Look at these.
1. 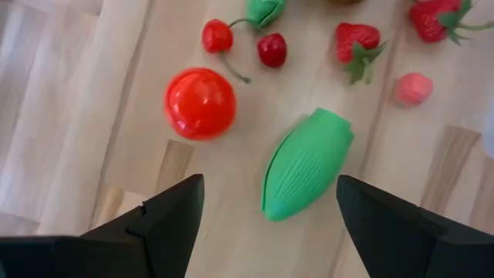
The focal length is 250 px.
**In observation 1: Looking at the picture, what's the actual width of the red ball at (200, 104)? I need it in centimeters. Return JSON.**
{"estimate_cm": 5.1}

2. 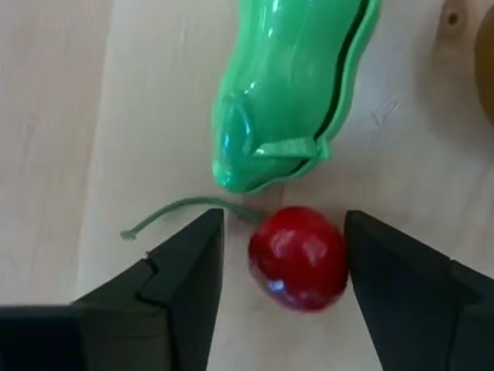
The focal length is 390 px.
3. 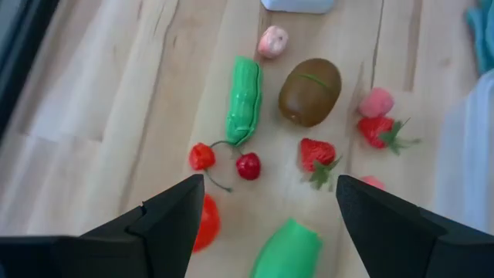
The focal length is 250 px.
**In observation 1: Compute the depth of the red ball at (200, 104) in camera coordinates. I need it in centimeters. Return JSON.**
{"estimate_cm": 17.4}

